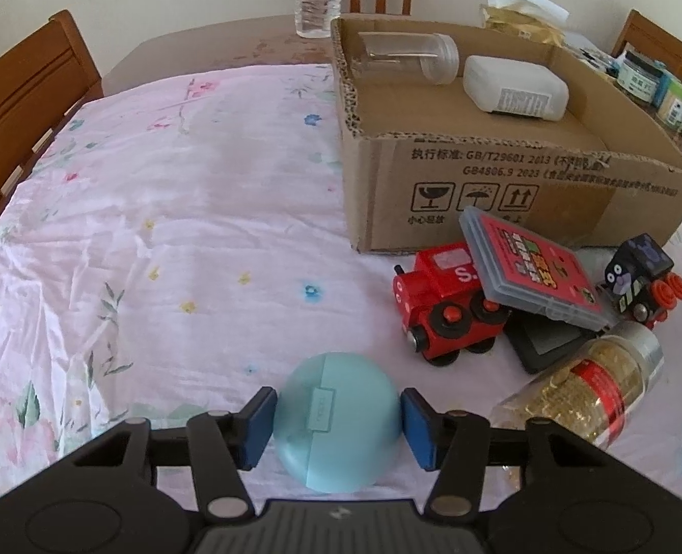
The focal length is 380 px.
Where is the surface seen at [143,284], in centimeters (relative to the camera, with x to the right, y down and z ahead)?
(-11.2, 0.3, 19.6)

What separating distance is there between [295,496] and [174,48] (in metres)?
0.62

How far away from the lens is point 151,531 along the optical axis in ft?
0.15

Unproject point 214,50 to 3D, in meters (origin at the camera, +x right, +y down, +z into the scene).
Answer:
(-0.179, -0.328, 0.451)

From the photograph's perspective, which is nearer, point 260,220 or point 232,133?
point 260,220

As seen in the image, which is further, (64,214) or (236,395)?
(64,214)

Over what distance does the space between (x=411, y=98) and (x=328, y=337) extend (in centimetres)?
23.7

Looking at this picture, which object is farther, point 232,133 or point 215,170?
point 232,133

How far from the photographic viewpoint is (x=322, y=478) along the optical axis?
122mm

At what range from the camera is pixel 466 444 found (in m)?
0.08

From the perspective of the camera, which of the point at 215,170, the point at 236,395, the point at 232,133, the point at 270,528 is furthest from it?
the point at 232,133

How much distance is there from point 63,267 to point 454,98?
1.143 ft

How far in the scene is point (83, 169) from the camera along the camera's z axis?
0.890 ft

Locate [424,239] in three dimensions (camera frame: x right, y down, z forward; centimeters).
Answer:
(4.5, -2.1, 20.2)

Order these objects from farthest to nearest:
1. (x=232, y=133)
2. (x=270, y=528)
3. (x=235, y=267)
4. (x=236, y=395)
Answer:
(x=232, y=133) > (x=235, y=267) > (x=236, y=395) > (x=270, y=528)

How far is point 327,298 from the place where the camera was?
0.20 m

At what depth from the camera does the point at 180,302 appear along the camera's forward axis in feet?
0.62

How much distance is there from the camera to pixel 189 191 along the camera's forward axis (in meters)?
0.24

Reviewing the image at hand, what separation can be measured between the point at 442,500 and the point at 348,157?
15.5 centimetres

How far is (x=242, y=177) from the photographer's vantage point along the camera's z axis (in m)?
0.25

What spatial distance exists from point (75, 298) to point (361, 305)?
171 millimetres

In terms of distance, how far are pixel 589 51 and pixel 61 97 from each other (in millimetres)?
928

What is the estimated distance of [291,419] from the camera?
0.13 m
